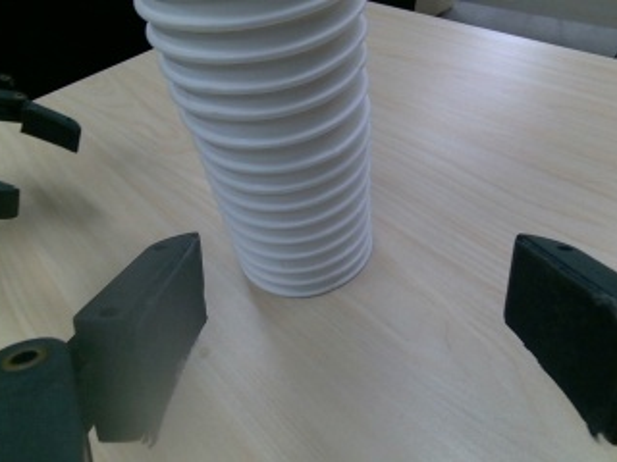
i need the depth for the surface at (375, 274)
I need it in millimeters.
252 mm from the camera.
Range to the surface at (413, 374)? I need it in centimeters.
I'd say 20.7 cm.
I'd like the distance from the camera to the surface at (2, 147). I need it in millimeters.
It's about 411 mm away.
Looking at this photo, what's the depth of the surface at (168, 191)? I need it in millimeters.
330 mm, roughly.
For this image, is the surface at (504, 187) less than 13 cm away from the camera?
no
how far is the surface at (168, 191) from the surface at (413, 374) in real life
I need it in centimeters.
That's roughly 22.7 cm.
